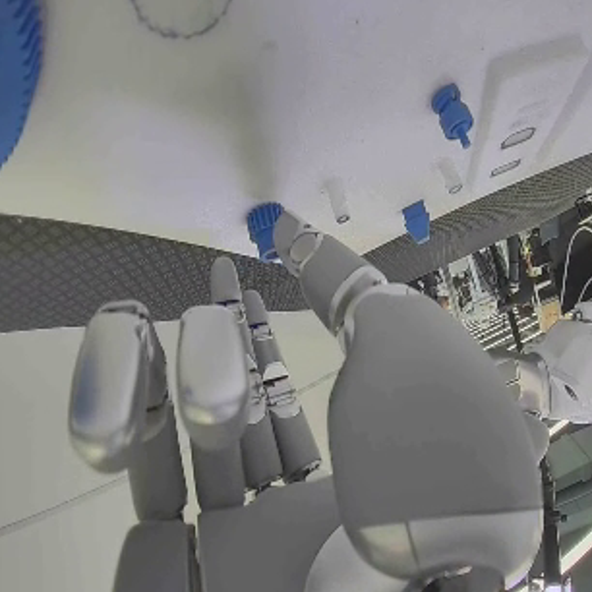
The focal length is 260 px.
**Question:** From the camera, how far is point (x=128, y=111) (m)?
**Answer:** ~0.064 m

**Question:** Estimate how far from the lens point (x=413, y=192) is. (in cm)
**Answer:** ~17.4 cm

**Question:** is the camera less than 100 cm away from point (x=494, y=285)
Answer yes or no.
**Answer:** yes

